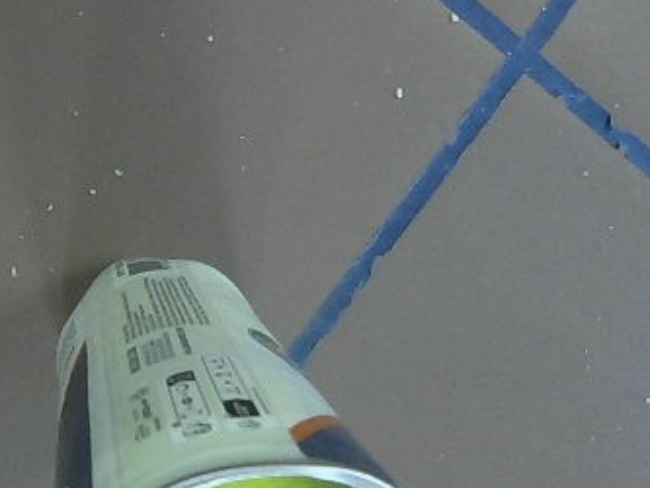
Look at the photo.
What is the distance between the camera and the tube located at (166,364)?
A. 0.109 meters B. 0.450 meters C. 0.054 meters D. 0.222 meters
D
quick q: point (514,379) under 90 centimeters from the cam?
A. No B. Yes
B
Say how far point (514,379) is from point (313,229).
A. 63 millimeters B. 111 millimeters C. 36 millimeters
B
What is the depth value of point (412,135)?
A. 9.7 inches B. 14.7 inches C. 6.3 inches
B
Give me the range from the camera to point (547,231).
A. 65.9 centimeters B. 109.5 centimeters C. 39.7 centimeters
C
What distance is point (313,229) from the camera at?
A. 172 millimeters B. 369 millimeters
B
